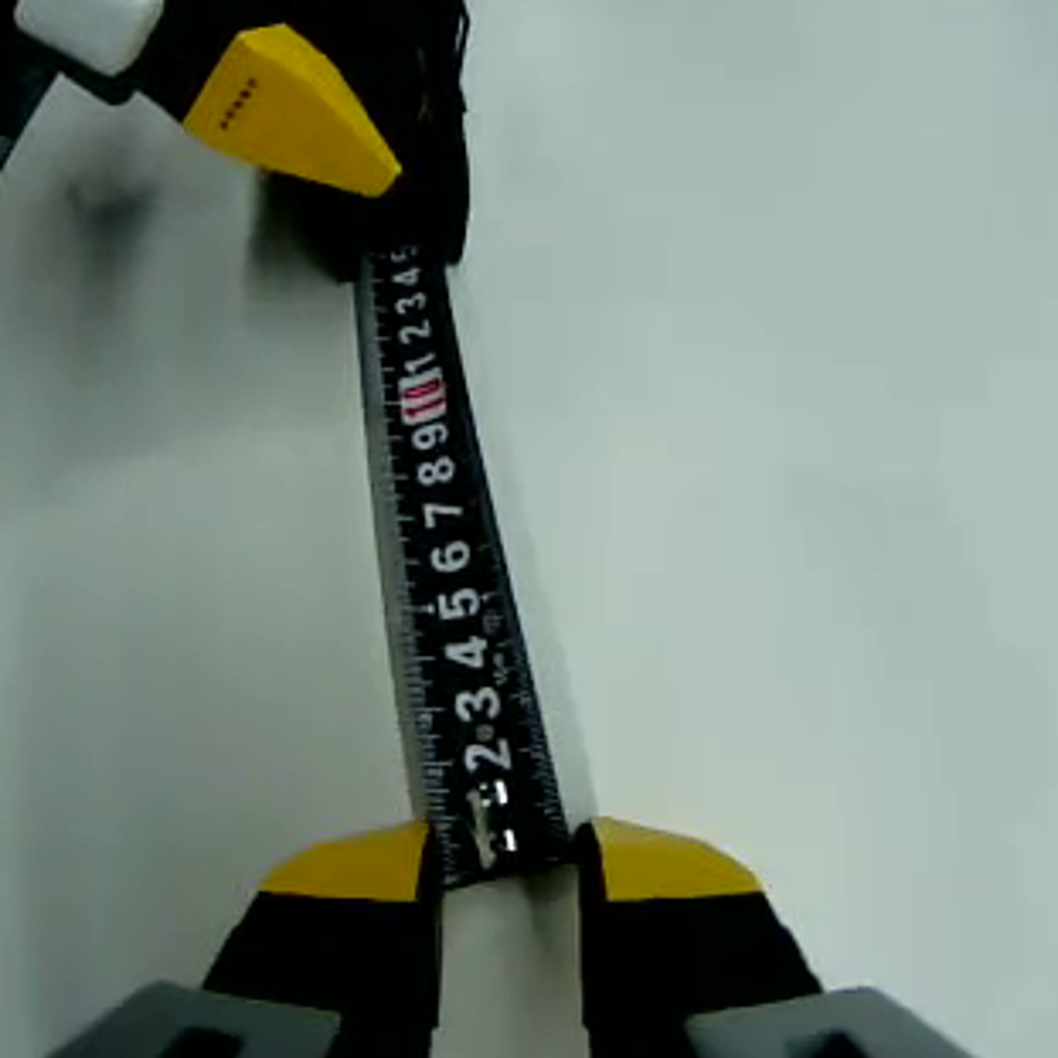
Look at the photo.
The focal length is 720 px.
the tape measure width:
1.0 inches.
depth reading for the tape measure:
4.9 inches.
